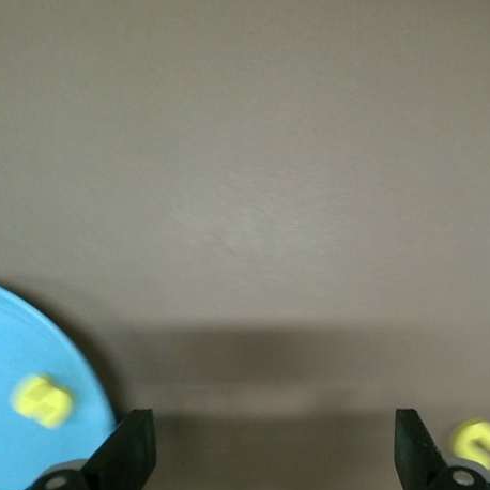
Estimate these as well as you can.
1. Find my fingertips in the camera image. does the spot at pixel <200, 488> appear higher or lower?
lower
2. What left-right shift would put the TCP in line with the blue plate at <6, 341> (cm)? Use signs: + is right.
-13.7
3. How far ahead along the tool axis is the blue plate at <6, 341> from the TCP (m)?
0.042
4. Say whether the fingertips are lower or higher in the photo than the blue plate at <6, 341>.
lower
